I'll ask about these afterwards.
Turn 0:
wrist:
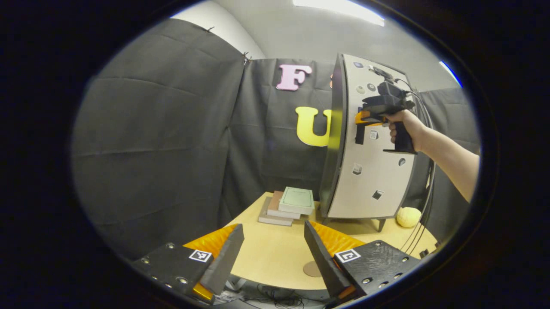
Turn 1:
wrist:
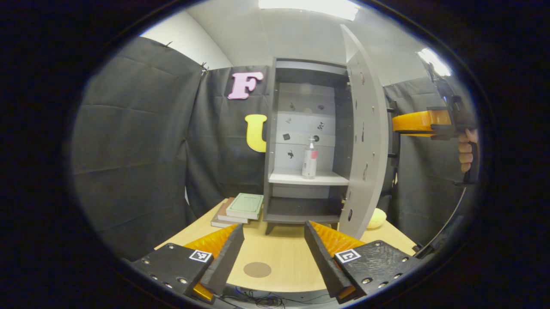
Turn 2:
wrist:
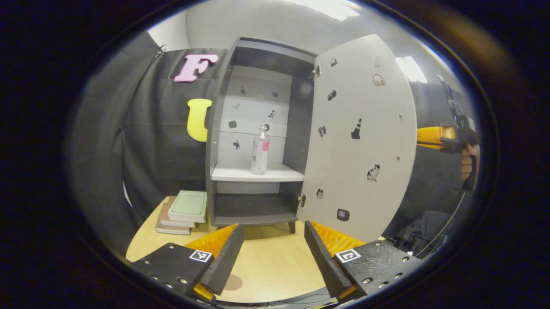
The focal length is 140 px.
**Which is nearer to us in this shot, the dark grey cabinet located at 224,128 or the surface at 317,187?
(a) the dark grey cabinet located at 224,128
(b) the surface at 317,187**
(b)

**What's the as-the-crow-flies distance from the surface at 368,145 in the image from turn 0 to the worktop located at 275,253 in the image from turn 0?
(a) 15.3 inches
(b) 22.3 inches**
(b)

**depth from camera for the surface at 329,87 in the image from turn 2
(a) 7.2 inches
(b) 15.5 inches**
(b)

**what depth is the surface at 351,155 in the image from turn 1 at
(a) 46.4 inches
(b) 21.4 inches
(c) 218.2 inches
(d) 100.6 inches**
(b)

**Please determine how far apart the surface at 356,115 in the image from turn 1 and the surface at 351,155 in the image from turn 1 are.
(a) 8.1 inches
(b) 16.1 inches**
(a)

